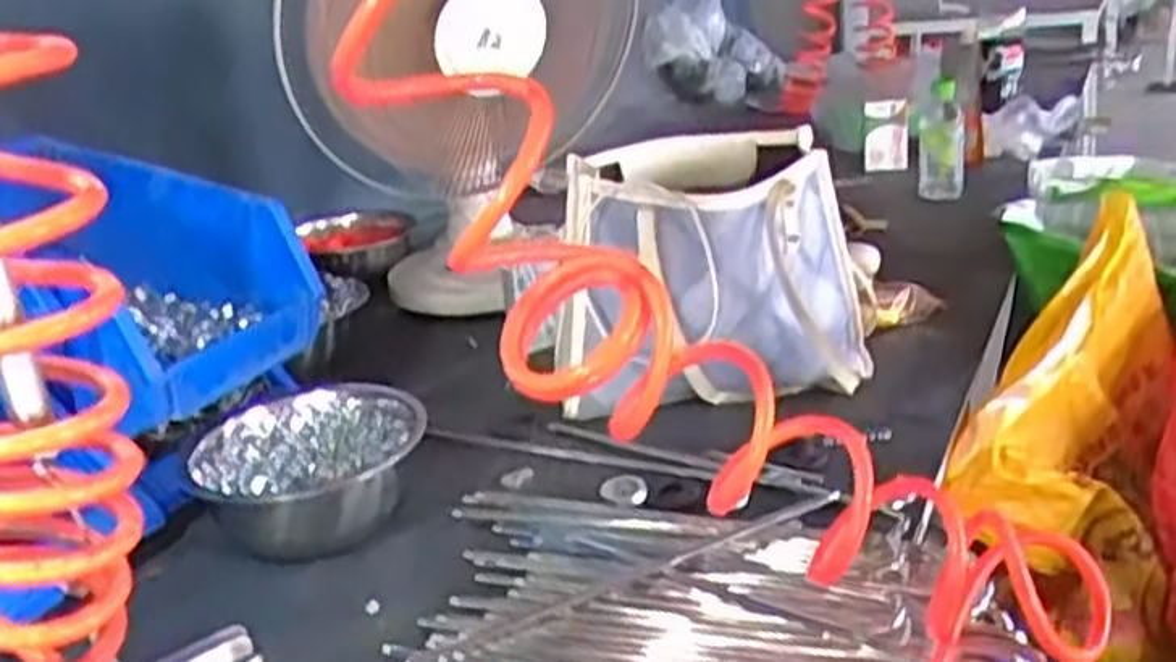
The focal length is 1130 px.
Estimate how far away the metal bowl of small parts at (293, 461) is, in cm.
88.6
